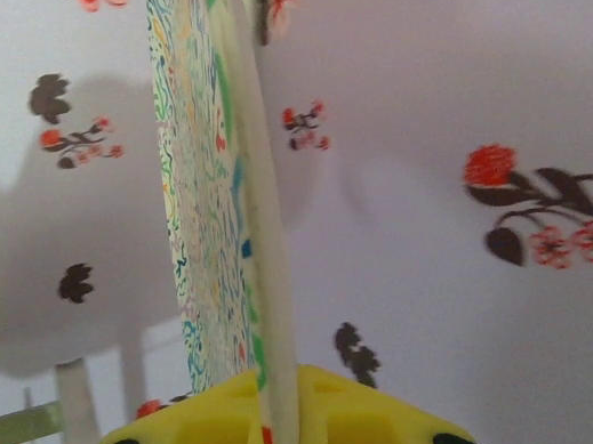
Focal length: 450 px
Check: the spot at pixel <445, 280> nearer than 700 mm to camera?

Yes

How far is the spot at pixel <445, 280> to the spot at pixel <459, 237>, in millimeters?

About 30 mm

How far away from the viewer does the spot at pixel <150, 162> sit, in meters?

About 0.431 m

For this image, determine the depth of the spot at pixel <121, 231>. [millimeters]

About 437 mm

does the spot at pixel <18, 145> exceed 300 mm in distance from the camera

Yes

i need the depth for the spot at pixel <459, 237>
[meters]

About 0.265 m

